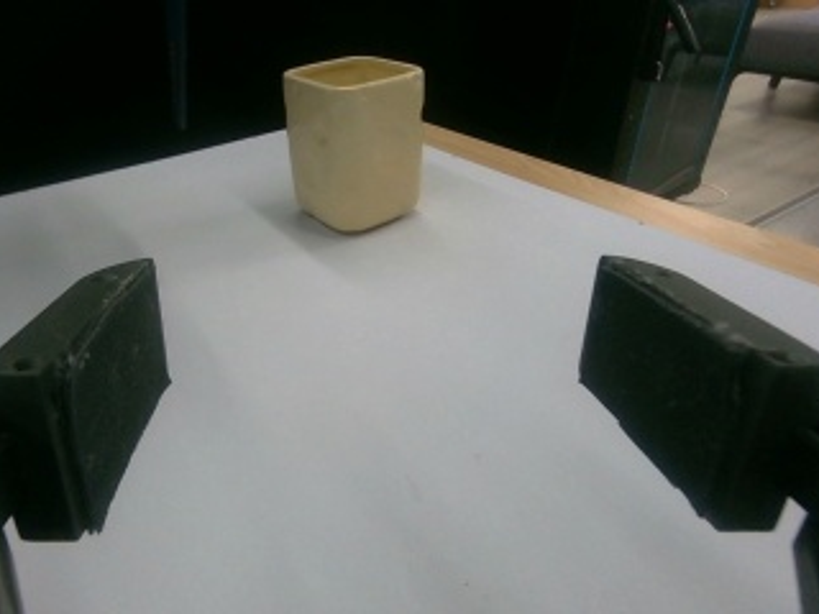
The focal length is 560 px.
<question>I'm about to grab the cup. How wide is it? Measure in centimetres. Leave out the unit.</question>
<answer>10</answer>
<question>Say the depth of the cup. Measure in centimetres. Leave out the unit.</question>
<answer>38</answer>
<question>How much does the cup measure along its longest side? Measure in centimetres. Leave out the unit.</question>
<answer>14</answer>
